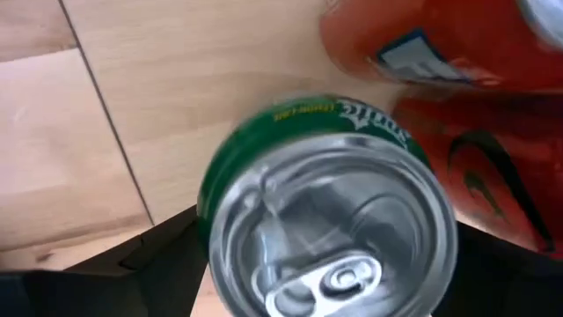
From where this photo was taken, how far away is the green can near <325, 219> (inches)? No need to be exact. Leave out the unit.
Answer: 3
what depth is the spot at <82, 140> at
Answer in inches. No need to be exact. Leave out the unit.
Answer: 8
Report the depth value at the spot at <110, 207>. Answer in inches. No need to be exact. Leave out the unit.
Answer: 9
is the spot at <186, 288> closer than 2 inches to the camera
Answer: no
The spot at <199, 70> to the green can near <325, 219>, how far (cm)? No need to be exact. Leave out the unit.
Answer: 13
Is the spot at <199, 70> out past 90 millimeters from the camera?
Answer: yes
